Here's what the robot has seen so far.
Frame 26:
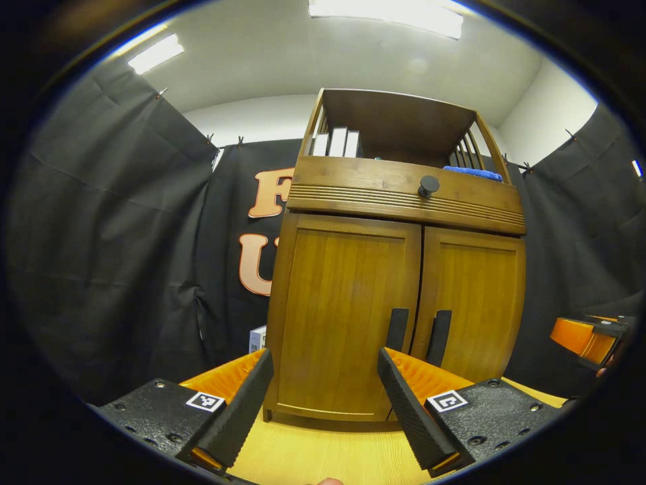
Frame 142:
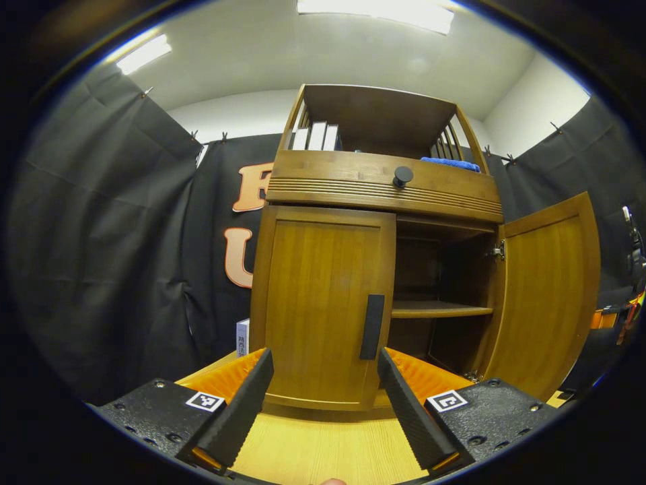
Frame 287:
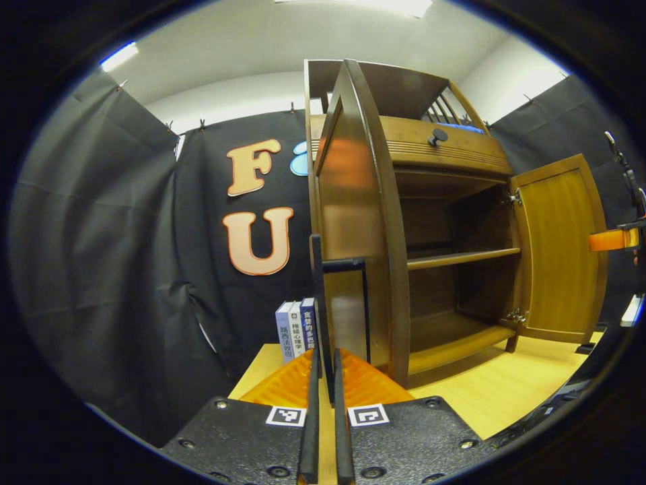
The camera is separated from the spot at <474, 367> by 38.0cm.
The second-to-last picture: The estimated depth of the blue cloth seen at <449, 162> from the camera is 44.3cm.
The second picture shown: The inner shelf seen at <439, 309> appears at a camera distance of 41.4cm.
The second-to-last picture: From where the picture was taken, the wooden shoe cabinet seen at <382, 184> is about 41.6cm away.
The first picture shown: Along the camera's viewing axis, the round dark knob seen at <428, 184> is 35.7cm out.
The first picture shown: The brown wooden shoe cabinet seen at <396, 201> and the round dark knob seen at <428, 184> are 7.4cm apart.
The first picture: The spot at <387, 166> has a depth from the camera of 42.0cm.
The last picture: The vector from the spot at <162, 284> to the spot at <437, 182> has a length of 109.3cm.
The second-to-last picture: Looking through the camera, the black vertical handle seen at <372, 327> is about 35.8cm away.
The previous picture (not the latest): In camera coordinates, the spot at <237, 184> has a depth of 103.5cm.
